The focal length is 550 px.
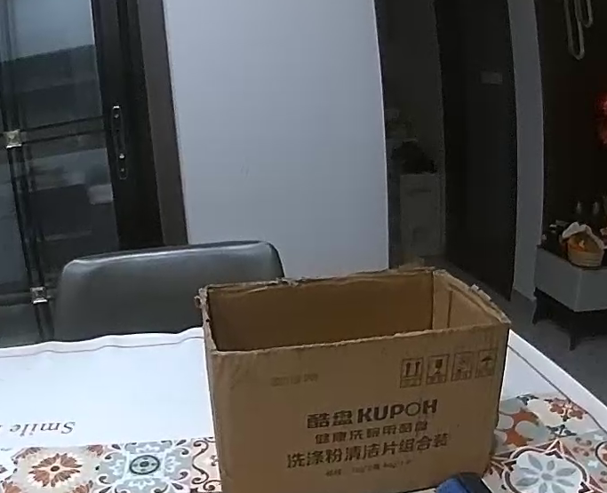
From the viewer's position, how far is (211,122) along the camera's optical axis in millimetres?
1467

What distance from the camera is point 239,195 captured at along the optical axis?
1529mm

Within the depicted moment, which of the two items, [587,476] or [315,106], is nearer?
[587,476]

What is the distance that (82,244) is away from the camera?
1.584m

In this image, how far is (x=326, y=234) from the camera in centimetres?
160.1

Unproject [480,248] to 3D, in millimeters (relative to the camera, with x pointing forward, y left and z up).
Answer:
(3378, -1134, 12)

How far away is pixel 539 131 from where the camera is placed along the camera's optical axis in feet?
8.257

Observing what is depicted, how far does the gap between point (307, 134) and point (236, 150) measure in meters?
0.205

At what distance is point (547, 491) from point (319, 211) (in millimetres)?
1223

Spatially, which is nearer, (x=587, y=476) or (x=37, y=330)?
(x=587, y=476)

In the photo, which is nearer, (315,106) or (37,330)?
(315,106)

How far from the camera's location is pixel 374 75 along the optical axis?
152.1 cm

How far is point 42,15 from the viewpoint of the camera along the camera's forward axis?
140.7 centimetres

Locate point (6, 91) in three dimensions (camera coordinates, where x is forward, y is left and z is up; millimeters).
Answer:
(1435, 868, 501)

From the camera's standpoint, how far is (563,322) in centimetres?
251.3

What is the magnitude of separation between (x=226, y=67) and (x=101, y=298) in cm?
85.6

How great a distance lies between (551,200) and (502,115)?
62.1 centimetres

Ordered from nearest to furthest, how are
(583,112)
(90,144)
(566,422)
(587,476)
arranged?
(587,476) → (566,422) → (90,144) → (583,112)

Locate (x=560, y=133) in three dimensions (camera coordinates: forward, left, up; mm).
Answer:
(2466, -1282, 583)

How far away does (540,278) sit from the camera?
2.569 metres

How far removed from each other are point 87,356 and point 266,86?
989 mm

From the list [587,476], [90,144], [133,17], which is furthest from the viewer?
[90,144]

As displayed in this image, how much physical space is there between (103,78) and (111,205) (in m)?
0.387
